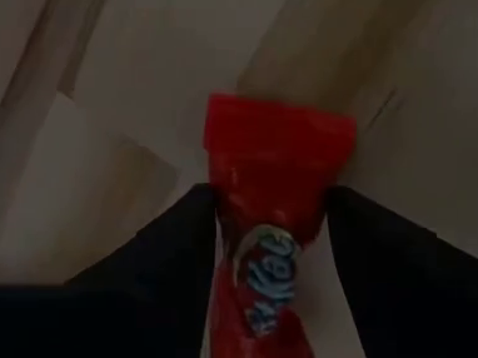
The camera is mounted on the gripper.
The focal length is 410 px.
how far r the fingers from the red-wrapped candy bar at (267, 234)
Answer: 0.6 inches
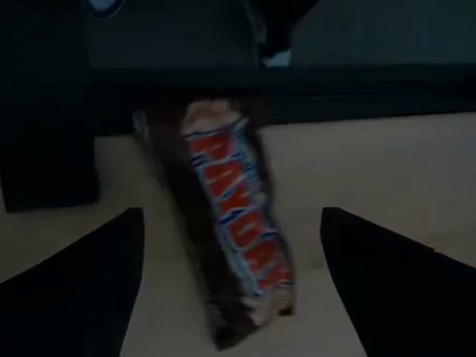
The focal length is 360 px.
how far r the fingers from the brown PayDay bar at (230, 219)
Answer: 0.4 inches
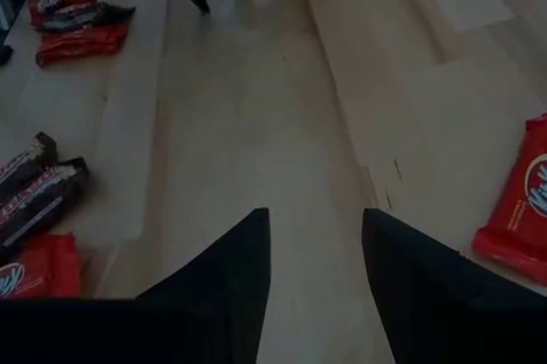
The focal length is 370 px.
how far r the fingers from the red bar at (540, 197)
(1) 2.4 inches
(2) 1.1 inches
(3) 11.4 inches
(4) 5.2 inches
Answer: (4) 5.2 inches
